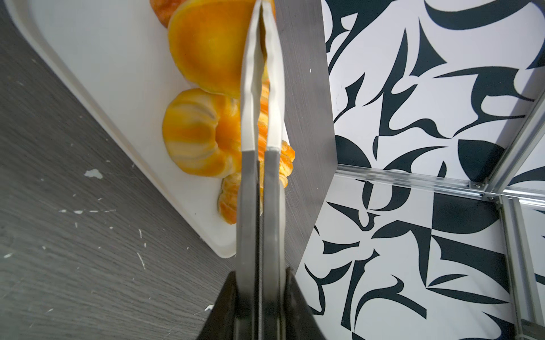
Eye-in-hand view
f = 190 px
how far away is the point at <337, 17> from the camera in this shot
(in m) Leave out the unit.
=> 0.453
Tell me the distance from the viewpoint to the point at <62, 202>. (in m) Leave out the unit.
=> 0.136
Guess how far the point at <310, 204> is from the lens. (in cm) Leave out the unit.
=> 54.7
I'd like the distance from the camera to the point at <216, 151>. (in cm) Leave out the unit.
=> 18.2
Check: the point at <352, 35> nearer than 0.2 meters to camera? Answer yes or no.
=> no
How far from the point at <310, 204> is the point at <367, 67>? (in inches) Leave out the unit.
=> 14.6
